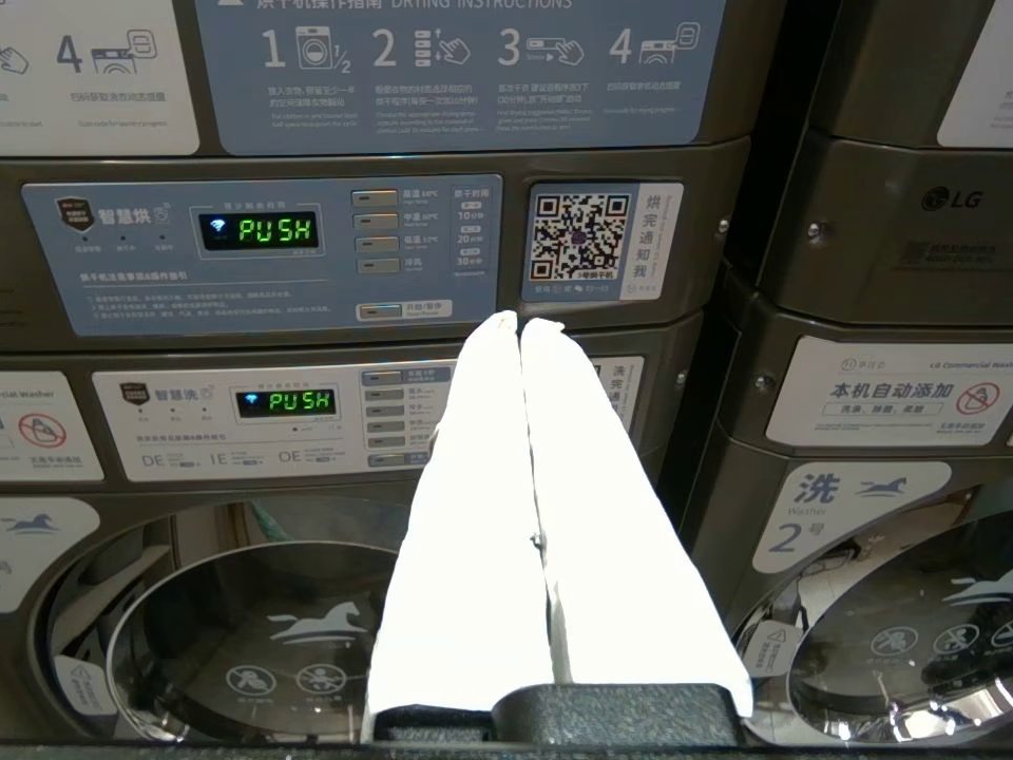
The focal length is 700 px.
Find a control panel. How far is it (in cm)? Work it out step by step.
Pixel: (265, 253)
Endpoints: (47, 261), (498, 251)
Span in pixels = √((498 - 47)² + (261 - 251)²) = 451 px
Physical span ≈ 28.1 cm
Depth = focal length · physical span / span in pixels = 700 · 28.1 / 451 = 43.6 cm
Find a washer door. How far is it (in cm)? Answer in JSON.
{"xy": [275, 632], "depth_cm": 70.7}
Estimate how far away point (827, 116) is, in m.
0.454
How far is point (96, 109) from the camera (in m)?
0.376
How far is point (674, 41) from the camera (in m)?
0.388
